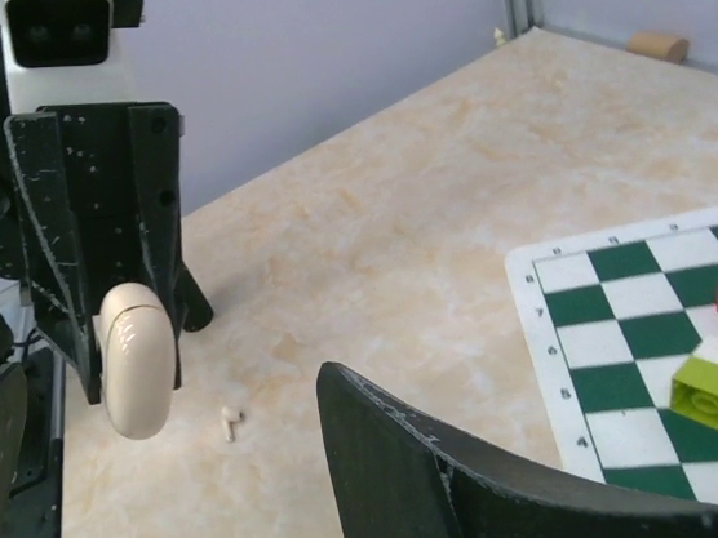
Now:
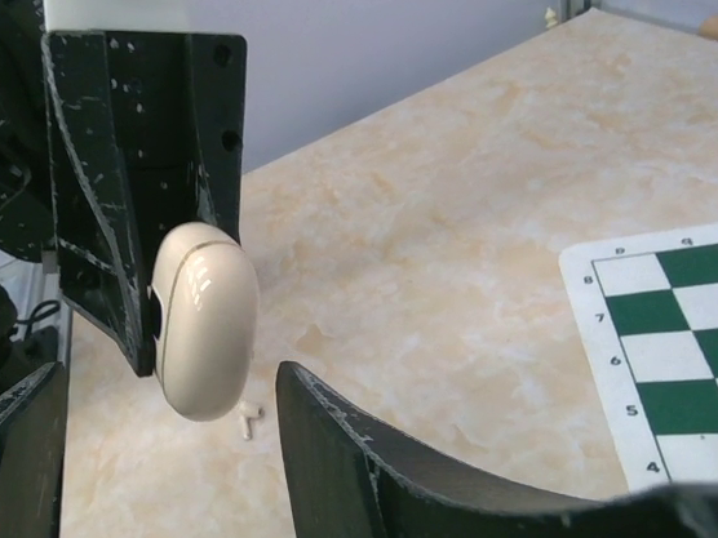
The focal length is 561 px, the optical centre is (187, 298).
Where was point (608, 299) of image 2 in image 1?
[547, 295]
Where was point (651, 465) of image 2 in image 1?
[580, 440]
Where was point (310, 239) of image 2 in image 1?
[284, 253]
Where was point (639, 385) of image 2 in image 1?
[572, 370]
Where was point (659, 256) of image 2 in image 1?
[590, 254]
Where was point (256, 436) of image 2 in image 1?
[238, 438]
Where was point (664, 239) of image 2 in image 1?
[594, 238]
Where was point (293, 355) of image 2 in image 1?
[270, 362]
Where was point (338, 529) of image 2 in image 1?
on the gripper
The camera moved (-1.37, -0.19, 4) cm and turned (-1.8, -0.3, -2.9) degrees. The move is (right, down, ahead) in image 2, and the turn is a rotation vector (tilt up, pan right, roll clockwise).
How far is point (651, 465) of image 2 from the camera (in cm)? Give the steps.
In image 1: (580, 440)
Lens distortion: too large to triangulate
Depth ≈ 30.0 cm
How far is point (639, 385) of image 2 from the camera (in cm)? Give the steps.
In image 1: (572, 370)
Lens distortion: too large to triangulate
Depth ≈ 33.2 cm
